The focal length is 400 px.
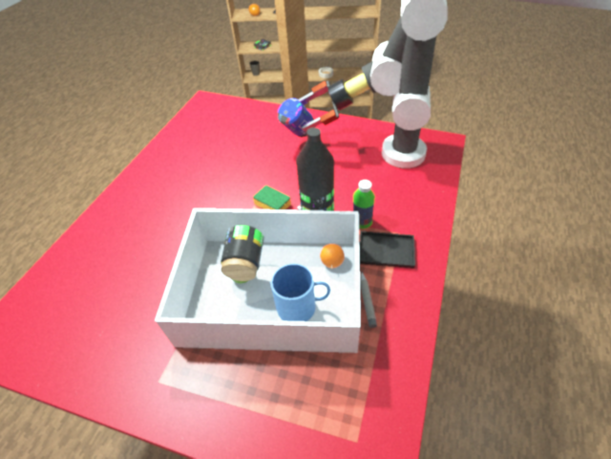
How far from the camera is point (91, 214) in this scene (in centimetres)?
117.0

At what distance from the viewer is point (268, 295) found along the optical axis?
960mm

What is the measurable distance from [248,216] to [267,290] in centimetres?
18.5

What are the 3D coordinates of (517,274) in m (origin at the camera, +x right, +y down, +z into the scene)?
(1.084, 0.232, 1.999)

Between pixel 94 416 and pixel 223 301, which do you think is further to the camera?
pixel 223 301

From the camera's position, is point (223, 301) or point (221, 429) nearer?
point (221, 429)

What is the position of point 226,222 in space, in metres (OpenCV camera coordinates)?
(-0.196, -0.018, 1.014)

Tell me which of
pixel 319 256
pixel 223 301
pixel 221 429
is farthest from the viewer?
pixel 319 256

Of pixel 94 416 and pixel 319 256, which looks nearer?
pixel 94 416

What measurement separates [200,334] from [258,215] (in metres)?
0.307

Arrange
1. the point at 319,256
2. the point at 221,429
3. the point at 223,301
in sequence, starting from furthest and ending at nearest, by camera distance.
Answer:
1. the point at 319,256
2. the point at 223,301
3. the point at 221,429

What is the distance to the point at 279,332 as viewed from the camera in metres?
0.805

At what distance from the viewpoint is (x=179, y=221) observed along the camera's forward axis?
113.5cm

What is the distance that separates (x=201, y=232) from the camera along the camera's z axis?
103.5 cm

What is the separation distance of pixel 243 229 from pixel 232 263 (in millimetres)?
86

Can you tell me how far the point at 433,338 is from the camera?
868mm

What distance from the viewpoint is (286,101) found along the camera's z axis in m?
1.207

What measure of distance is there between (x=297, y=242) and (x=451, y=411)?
42.66 inches

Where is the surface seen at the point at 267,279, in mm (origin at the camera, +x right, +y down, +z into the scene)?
(-92, 123, 988)

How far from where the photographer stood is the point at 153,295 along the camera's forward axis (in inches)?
38.73

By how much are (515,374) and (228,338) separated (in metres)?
1.409

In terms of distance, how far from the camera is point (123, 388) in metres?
0.842

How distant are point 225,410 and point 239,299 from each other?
24.7cm
